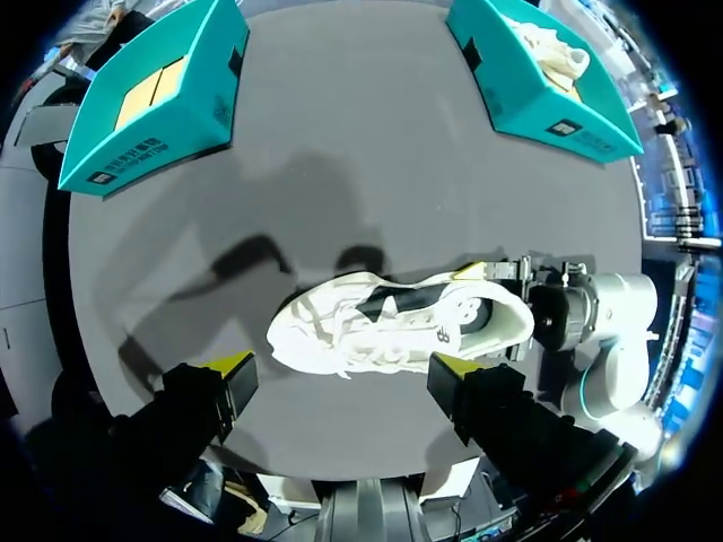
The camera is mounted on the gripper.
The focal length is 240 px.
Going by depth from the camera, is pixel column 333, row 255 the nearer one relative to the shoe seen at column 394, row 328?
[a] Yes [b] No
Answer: b
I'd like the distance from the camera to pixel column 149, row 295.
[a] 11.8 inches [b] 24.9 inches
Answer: a
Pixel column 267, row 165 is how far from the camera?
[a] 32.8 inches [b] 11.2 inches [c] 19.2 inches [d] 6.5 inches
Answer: b
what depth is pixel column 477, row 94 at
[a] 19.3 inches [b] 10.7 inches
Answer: b
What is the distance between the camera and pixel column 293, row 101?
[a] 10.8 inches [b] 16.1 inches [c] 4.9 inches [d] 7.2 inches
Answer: a
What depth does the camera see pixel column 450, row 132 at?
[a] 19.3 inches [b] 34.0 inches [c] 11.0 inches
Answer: c
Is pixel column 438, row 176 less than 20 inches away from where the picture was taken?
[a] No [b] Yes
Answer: b
